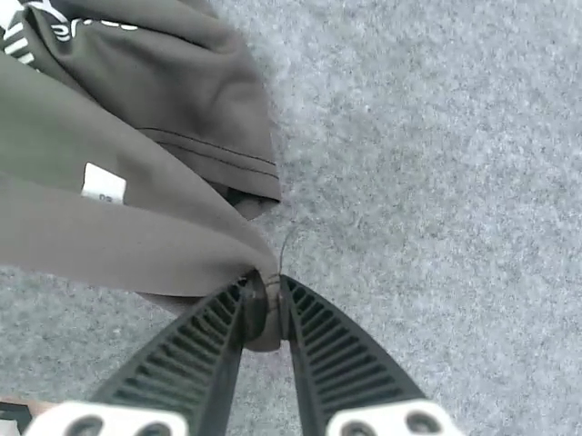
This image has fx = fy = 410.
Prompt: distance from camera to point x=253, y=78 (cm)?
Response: 21.2 centimetres

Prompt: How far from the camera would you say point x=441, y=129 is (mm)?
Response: 259 millimetres

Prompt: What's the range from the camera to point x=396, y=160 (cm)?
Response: 25.3 centimetres

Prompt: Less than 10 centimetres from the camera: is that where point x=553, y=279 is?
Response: no

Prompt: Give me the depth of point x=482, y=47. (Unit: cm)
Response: 26.2 centimetres

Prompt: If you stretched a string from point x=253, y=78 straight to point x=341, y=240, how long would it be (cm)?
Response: 10.5 centimetres

